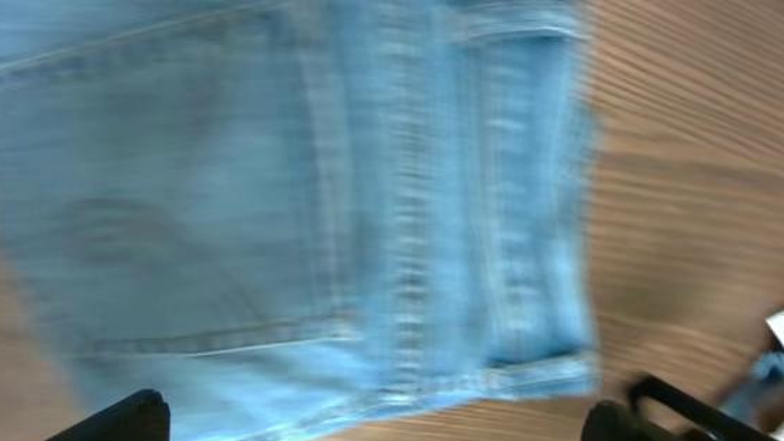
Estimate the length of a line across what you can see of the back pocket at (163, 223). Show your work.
True size ≈ 16.2 cm
Opposite edges: (142, 31), (178, 353)
Size in the image = √((178 - 142)² + (353 - 31)²) = 324 px
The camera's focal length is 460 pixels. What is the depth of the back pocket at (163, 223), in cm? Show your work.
Depth = focal length × true size / size in the image = 460 × 16.2 / 324 = 23.0 cm
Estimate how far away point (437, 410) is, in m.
0.316
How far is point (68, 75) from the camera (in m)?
0.195
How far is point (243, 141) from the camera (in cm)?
22.1
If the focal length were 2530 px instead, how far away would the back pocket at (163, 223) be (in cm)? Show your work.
Depth = focal length × true size / size in the image = 2530 × 16.2 / 324 = 126.5 cm
